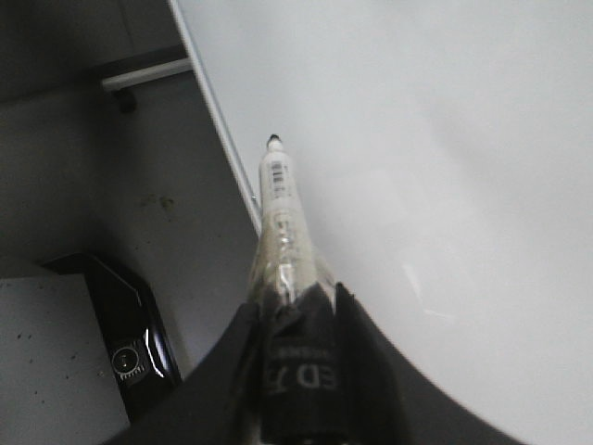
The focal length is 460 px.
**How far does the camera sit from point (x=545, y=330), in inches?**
11.7 inches, roughly.

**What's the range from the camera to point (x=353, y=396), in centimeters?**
The depth is 7.2 centimeters.

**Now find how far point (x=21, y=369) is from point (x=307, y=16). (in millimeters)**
Roughly 575 millimeters in a straight line.

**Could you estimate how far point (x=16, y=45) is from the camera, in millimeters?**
Point (x=16, y=45) sits about 1024 millimeters away.

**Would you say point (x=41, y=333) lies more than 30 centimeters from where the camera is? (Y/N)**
Y.

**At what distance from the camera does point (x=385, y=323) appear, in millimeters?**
380 millimeters from the camera.

